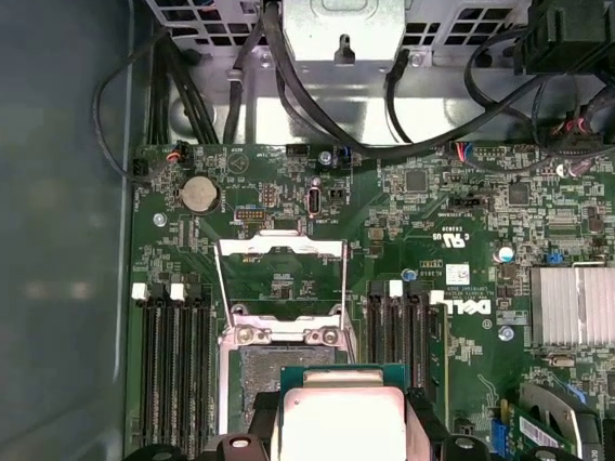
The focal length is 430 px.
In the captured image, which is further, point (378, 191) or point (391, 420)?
point (378, 191)

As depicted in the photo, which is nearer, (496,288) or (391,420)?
(391,420)

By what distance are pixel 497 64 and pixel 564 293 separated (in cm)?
14.4

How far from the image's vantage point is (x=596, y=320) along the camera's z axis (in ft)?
0.73

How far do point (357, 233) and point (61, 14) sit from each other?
17.3 centimetres

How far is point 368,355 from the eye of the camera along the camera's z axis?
9.12 inches

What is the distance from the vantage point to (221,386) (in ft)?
0.77

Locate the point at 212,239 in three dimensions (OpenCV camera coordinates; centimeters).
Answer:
(-5.4, 0.5, 24.5)

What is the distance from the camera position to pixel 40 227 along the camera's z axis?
0.17 m

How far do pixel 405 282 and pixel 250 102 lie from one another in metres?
0.14

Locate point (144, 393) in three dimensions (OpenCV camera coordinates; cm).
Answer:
(-8.9, 8.9, 23.6)

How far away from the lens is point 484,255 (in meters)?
0.24

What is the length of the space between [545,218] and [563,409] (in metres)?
0.11

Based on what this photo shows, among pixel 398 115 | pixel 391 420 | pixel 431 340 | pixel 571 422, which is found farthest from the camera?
pixel 398 115

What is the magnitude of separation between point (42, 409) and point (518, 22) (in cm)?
29.4

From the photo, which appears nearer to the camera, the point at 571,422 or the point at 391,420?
the point at 391,420

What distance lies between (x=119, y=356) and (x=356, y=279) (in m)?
0.14

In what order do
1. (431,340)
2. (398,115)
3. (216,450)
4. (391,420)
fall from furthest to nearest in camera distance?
1. (398,115)
2. (431,340)
3. (391,420)
4. (216,450)

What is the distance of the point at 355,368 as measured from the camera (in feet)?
0.50

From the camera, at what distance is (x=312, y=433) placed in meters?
0.14

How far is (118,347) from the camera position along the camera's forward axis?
23.5 centimetres

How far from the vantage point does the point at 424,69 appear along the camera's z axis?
264mm

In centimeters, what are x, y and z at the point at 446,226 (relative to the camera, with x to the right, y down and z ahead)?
(7.9, -0.2, 24.1)
